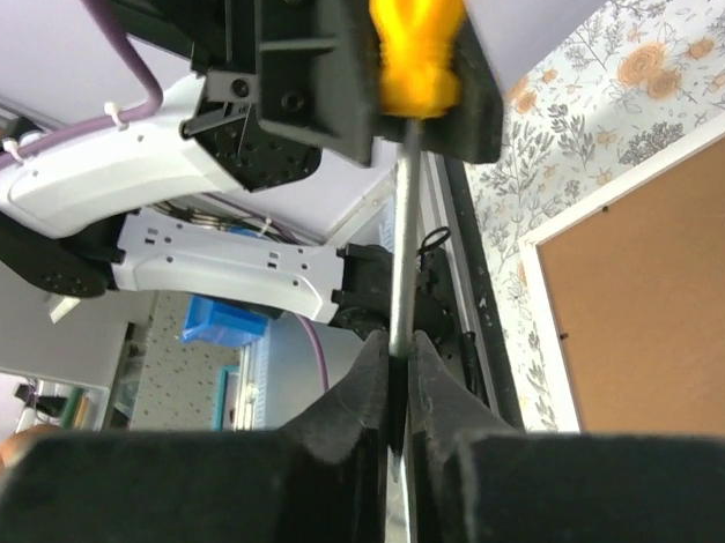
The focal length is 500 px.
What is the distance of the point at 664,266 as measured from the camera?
1.178 ft

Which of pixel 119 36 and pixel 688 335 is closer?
pixel 119 36

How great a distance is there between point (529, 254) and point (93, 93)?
58.6cm

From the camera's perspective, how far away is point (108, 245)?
0.428 metres

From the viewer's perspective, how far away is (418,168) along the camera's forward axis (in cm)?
10.7

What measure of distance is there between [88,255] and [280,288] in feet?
0.509

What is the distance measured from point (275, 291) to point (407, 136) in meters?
0.380

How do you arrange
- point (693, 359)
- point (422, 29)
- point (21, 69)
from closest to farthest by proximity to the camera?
1. point (422, 29)
2. point (693, 359)
3. point (21, 69)

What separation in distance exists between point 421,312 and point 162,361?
2048 millimetres

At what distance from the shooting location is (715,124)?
361 mm

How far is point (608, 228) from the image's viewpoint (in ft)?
1.349

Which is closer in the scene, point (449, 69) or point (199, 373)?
point (449, 69)

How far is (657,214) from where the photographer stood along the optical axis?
37.8 centimetres

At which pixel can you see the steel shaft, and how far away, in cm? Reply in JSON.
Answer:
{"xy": [404, 250], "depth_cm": 11.7}

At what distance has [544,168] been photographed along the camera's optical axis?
20.69 inches

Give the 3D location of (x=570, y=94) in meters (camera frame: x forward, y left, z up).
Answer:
(0.530, -0.228, 0.194)

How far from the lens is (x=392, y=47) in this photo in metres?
0.096

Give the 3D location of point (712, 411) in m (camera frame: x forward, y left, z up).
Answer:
(0.301, -0.225, -0.090)
